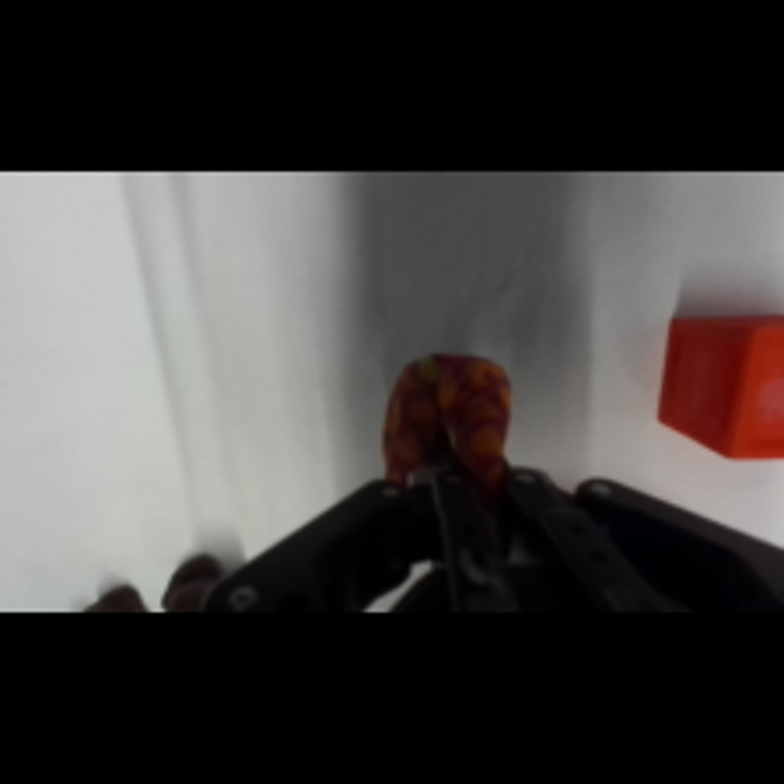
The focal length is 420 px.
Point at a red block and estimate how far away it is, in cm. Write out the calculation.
Pixel: (722, 390)
Edge pixels: (721, 320), (721, 453)
Span in pixels = 453 − 320 = 133 px
Actual span ≈ 5.7 cm
Distance from the camera = focal length × actual span ÷ span in pixels = 420 × 5.7 ÷ 133 = 18.0 cm
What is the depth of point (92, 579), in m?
0.264
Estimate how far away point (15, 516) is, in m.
0.257
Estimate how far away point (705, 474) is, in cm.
23.1
